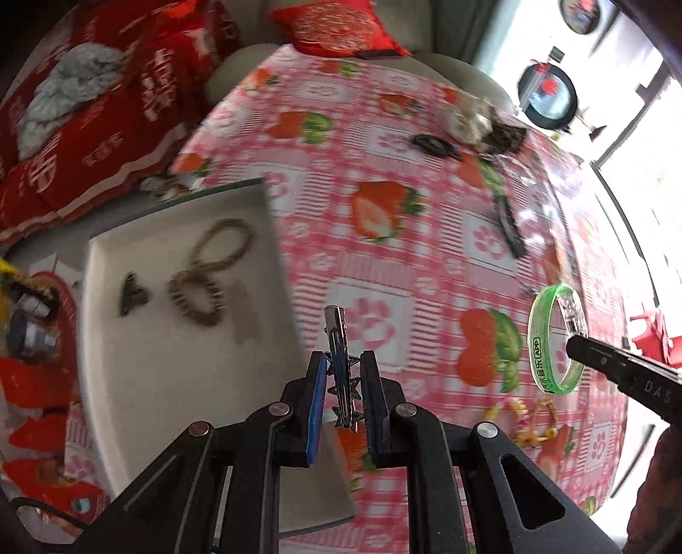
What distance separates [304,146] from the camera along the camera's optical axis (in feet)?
0.939

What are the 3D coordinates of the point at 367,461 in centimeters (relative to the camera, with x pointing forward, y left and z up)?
(17.9, -1.9, -13.7)

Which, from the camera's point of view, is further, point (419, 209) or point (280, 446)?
point (419, 209)

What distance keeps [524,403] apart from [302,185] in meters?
0.329

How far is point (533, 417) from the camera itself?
0.655 feet

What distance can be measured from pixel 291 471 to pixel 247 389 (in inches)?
2.90

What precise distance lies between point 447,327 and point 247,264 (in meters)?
0.188

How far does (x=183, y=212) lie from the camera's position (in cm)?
21.3

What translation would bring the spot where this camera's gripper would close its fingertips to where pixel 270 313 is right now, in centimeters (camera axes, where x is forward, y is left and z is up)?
(7.7, 5.9, 1.7)

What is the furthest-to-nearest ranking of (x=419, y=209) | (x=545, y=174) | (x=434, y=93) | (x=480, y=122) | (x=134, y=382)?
(x=434, y=93)
(x=545, y=174)
(x=480, y=122)
(x=419, y=209)
(x=134, y=382)

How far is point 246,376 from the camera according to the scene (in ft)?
0.616

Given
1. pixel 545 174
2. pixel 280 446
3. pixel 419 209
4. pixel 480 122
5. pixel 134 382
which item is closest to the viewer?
pixel 280 446

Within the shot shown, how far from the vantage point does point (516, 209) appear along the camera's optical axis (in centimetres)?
29.5

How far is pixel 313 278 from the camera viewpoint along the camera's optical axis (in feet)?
0.749

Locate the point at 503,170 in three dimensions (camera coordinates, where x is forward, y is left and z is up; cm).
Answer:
(32.3, -24.8, 18.8)

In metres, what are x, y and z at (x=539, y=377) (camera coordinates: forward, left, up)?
(0.123, -0.121, -0.053)

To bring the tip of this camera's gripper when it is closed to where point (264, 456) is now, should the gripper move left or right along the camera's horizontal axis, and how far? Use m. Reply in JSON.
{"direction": "left", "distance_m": 0.019}

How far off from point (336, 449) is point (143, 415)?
17.0cm

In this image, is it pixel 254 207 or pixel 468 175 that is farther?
pixel 468 175

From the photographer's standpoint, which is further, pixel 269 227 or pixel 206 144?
pixel 206 144

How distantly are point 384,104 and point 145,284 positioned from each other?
419 mm

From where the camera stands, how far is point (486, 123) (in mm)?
302

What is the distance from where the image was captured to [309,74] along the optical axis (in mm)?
367

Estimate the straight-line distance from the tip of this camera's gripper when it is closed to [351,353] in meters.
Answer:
0.080

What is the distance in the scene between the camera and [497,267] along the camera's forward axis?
25.5 cm

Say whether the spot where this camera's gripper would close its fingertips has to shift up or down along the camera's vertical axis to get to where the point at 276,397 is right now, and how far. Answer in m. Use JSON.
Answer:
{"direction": "down", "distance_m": 0.047}

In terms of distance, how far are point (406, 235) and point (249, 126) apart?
26.4cm
